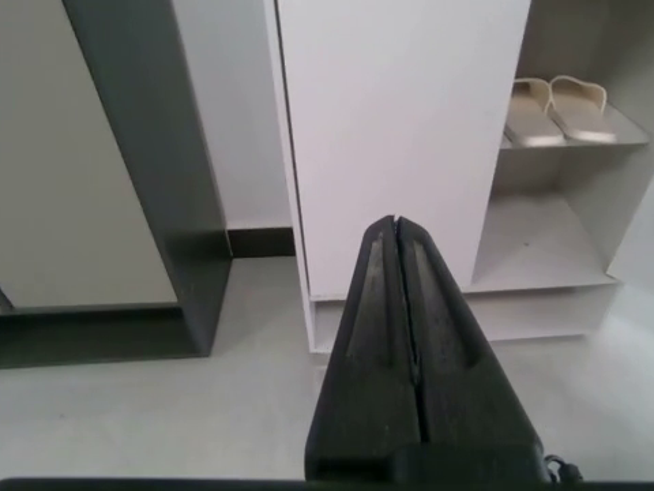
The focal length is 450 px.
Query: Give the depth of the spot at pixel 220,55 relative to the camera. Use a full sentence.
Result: The camera is separated from the spot at pixel 220,55 by 63.4cm.
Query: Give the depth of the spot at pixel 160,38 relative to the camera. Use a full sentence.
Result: The camera is separated from the spot at pixel 160,38 by 55.2cm.
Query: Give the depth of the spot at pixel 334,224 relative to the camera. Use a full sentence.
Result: The camera is separated from the spot at pixel 334,224 by 52.9cm.
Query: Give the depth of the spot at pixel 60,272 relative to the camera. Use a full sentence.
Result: The camera is separated from the spot at pixel 60,272 by 55.9cm.
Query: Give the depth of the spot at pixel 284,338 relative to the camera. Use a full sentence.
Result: The camera is separated from the spot at pixel 284,338 by 70.1cm.
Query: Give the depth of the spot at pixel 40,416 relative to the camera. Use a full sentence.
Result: The camera is separated from the spot at pixel 40,416 by 62.5cm.
